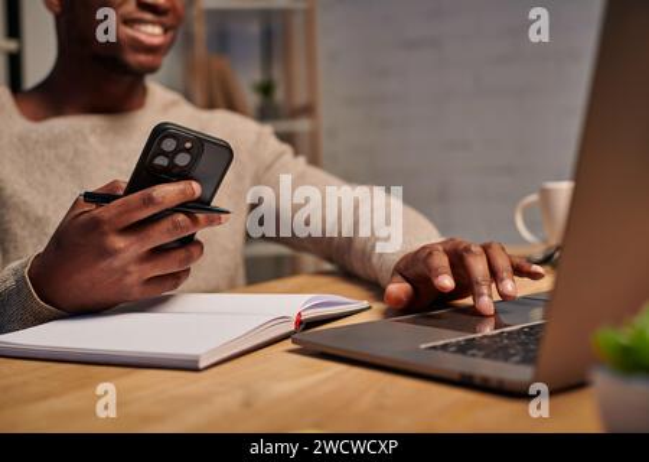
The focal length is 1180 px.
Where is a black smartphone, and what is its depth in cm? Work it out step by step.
Pixel: (182, 162)
Edge pixels: (136, 165), (231, 160)
Size in the image = √((231 - 136)² + (165 - 160)²) = 95 px
Physical size ≈ 8.3 cm
Depth = focal length · physical size / size in the image = 1180 · 8.3 / 95 = 103.1 cm
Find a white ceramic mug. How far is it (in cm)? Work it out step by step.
Pixel: (548, 211)
Edge pixels: (528, 241), (564, 182)
Size in the image = √((564 - 528)² + (241 - 182)²) = 69 px
Physical size ≈ 8.9 cm
Depth = focal length · physical size / size in the image = 1180 · 8.9 / 69 = 152.2 cm
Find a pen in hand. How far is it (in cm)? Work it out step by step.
Pixel: (178, 208)
Edge pixels: (80, 195), (230, 212)
Size in the image = √((230 - 80)² + (212 - 195)²) = 151 px
Physical size ≈ 13.3 cm
Depth = focal length · physical size / size in the image = 1180 · 13.3 / 151 = 103.9 cm
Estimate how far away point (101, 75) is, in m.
1.515
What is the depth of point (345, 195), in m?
1.397
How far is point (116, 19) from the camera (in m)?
1.494
